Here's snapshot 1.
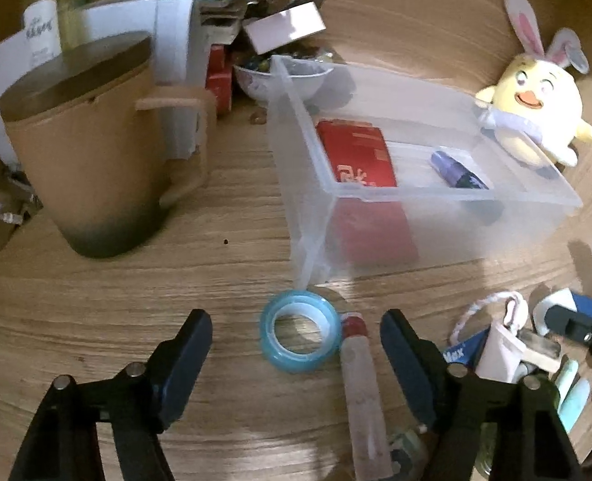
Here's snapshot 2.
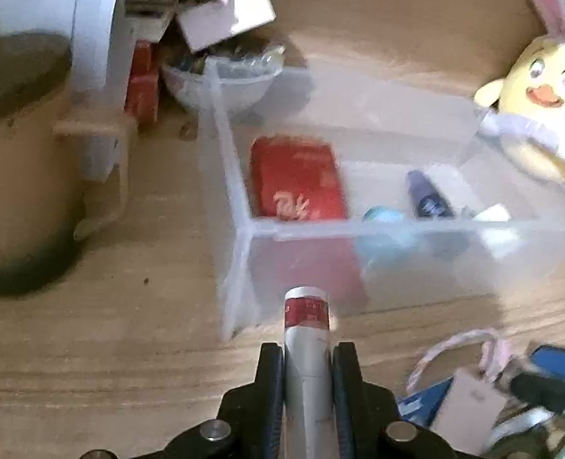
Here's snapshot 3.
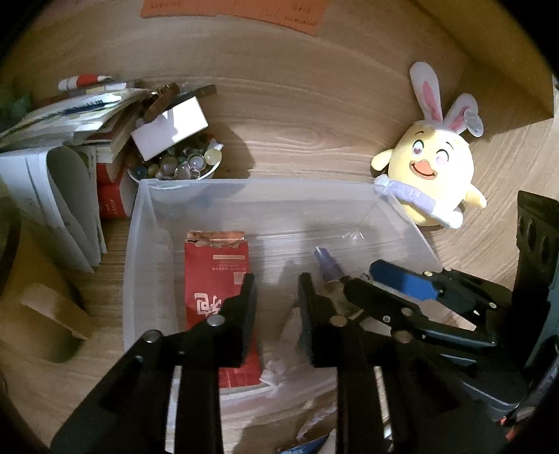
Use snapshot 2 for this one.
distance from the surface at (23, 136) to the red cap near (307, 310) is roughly 0.129 m
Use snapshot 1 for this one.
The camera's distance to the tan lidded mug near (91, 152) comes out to 0.094 m.
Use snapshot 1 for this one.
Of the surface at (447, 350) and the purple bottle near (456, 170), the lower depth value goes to the surface at (447, 350).
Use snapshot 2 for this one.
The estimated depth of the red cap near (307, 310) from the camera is 0.125 m.
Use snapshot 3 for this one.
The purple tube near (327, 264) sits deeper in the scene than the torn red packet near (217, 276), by 0.043 m.
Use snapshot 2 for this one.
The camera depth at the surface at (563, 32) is 0.340 m.
